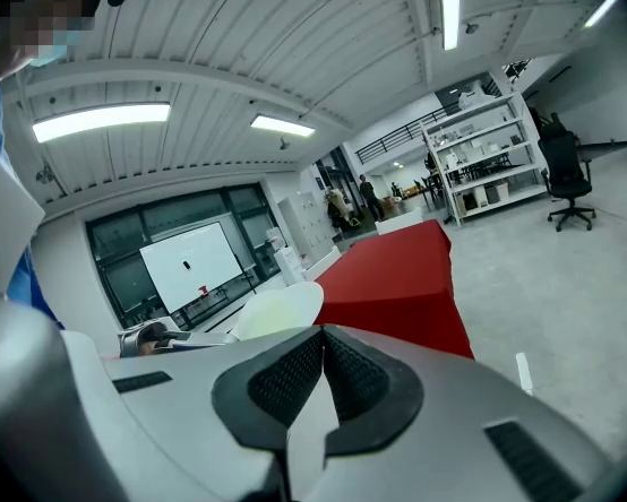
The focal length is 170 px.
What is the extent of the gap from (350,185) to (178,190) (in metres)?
5.170

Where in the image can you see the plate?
(278,309)

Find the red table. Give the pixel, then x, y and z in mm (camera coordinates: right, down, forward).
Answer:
[404, 277], at (283, 84, 488)

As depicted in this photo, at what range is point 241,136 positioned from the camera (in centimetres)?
238.9

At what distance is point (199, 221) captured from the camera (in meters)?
2.914

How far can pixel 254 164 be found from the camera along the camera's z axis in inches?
138.09

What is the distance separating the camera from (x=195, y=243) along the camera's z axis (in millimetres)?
2118

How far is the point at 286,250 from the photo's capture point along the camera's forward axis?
326.0 centimetres

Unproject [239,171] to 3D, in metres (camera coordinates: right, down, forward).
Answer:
(-1.544, -1.638, 3.213)

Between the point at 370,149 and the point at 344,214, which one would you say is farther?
the point at 370,149

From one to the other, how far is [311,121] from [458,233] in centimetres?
322.6

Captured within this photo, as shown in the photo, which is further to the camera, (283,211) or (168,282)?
(283,211)

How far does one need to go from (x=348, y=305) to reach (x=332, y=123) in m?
3.375

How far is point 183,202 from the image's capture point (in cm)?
274.5

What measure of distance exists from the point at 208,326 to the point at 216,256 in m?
1.140

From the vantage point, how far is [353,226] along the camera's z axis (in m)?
5.117

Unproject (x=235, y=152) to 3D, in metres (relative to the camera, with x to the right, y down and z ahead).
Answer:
(-1.452, -1.820, 2.774)

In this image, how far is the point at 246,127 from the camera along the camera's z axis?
222.5 centimetres

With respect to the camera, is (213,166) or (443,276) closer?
(443,276)
